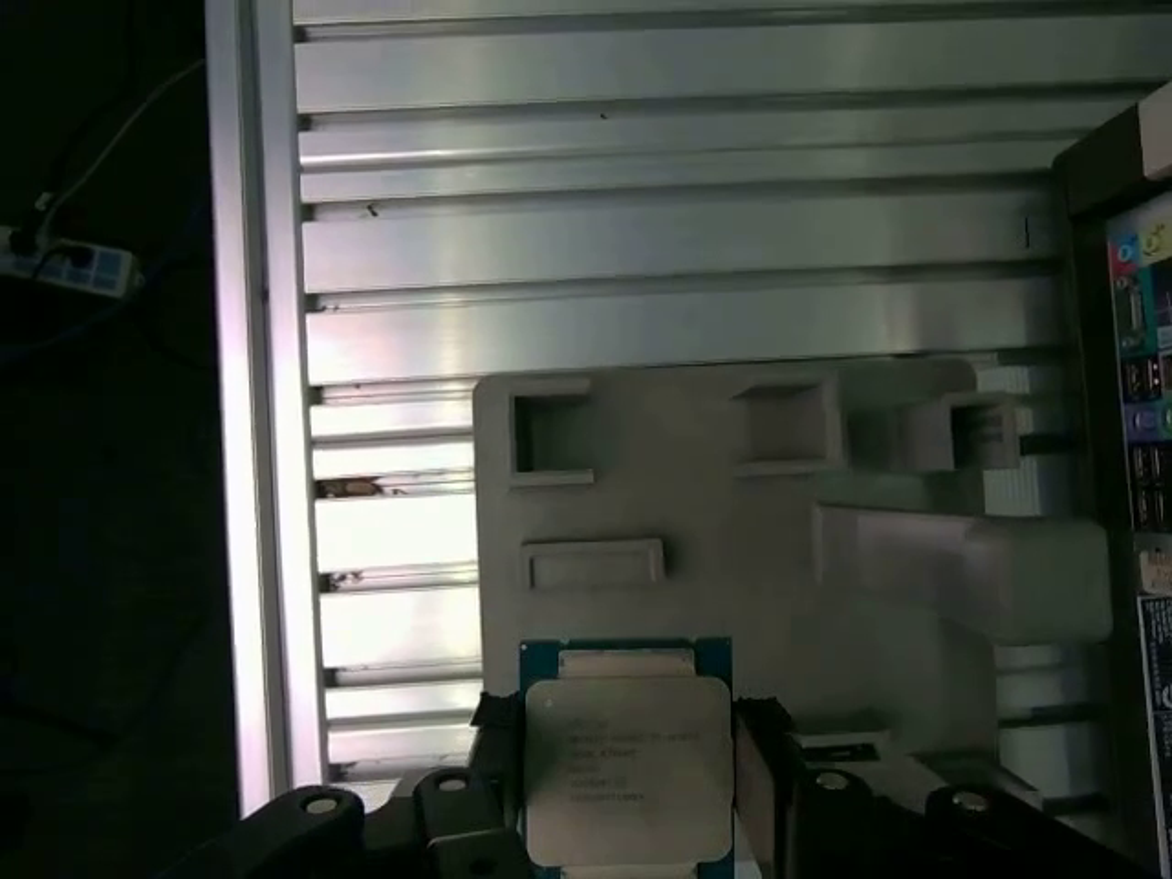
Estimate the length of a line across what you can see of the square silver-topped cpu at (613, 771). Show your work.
Actual size ≈ 4.1 cm
Edges: (526, 771), (731, 771)
Size in pixels = 731 - 526 = 205 px
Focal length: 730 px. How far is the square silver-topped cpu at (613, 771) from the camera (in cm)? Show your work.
Depth = focal length · actual size / size in pixels = 730 · 4.1 / 205 = 14.6 cm
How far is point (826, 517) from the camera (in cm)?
29.7
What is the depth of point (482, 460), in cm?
30.4
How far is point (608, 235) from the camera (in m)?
0.314
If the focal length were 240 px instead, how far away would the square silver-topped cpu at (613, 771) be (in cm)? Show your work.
Depth = focal length · actual size / size in pixels = 240 · 4.1 / 205 = 4.8 cm
